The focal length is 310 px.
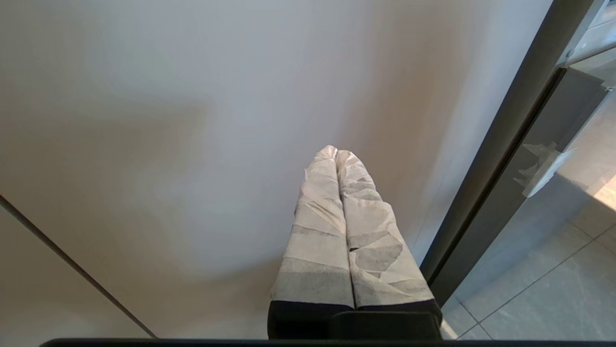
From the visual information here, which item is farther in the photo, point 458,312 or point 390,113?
point 458,312

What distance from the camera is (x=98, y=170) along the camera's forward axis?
209 millimetres

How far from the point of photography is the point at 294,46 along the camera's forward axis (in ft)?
0.71

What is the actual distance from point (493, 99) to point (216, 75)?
14.63 inches

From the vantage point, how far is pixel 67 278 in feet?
0.84

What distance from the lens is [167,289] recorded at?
0.34 m

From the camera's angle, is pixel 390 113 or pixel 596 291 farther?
pixel 596 291

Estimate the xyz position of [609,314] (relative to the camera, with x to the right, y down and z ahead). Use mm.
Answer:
(917, 412, 939)

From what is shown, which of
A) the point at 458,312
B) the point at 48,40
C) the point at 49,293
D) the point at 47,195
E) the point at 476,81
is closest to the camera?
the point at 48,40

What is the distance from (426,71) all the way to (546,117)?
24.6 centimetres

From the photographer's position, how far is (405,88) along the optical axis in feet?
1.00

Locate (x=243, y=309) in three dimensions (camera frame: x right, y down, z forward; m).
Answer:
(-0.096, 0.195, 0.465)

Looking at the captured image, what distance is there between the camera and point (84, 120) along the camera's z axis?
18.4 cm

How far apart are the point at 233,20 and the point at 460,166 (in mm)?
439

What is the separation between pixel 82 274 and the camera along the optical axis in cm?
26.2

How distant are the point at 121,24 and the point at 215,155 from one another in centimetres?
10.9

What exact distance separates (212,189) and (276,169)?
6.0cm

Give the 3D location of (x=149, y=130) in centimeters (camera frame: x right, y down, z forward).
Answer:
(-10.6, -3.2, 20.8)

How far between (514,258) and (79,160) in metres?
1.05

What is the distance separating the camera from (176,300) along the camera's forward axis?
0.36 metres

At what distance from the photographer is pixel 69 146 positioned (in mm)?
189

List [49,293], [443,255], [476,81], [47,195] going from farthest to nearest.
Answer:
1. [443,255]
2. [476,81]
3. [49,293]
4. [47,195]

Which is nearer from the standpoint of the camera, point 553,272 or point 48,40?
point 48,40
